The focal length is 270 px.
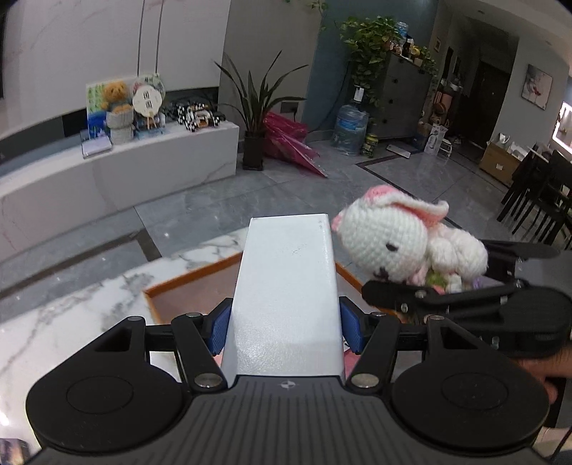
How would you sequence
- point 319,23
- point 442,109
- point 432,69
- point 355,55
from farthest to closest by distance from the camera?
point 442,109 → point 432,69 → point 355,55 → point 319,23

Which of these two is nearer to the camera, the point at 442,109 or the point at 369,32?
the point at 369,32

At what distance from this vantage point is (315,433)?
43 millimetres

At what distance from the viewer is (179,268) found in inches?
16.05

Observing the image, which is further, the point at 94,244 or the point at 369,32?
the point at 369,32

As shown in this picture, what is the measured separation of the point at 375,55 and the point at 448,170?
1481mm

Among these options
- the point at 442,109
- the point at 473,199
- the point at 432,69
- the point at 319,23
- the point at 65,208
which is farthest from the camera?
the point at 442,109

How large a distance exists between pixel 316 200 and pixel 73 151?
1300mm

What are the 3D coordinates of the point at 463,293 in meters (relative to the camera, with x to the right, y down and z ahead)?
(0.088, 0.027, 0.111)

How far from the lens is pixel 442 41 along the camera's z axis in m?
2.601

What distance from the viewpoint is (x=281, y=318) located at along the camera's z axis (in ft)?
0.397

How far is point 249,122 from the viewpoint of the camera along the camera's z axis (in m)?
1.442

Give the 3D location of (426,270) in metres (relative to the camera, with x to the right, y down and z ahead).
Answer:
(0.081, 0.018, 0.141)

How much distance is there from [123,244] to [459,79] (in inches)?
219.92

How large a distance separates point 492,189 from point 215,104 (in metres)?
3.002

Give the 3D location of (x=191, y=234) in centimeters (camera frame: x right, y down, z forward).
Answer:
(-40.5, -2.3, 106.9)

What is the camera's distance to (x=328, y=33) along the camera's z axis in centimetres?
155.1

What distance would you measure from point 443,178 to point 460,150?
2.079 meters

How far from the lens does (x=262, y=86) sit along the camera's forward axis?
4.179 ft

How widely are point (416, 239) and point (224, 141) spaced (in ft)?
4.428

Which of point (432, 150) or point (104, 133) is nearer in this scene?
point (104, 133)

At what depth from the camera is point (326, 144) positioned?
2196mm

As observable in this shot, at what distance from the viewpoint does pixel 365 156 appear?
2.135 meters
